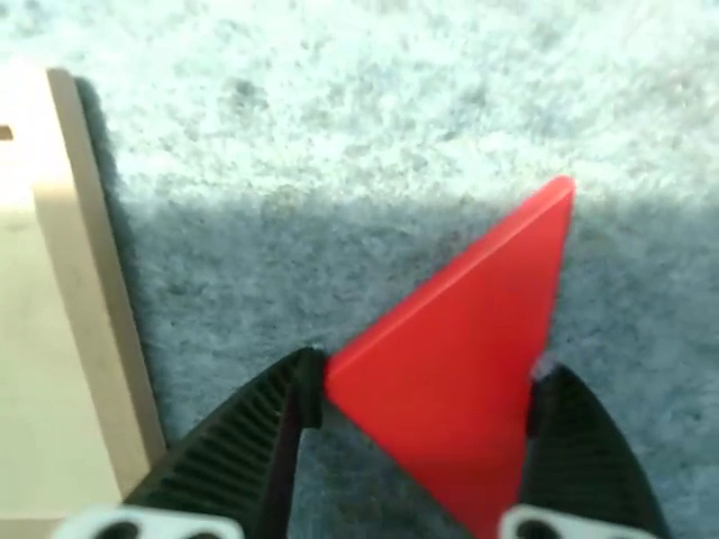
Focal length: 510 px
The red triangle seen at (461, 338) is at a depth of eleven centimetres.
In terms of distance to the camera, between pixel (74, 82) and pixel (316, 462) the larger belongs to pixel (316, 462).
The distance between the camera and pixel (670, 267) comes out to eleven centimetres.
The distance between the camera and pixel (462, 250) comes out to eleven centimetres.
